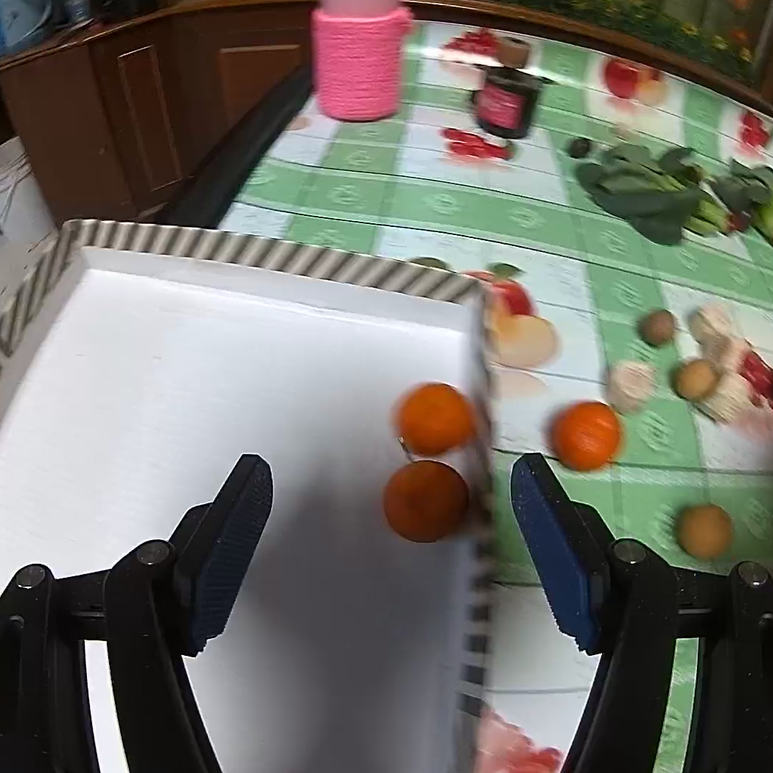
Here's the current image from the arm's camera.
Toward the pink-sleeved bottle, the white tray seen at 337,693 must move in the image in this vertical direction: up.
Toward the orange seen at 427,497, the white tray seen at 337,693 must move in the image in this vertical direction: up.
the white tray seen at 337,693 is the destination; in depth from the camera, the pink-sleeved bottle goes closer
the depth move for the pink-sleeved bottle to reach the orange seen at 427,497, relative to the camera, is closer
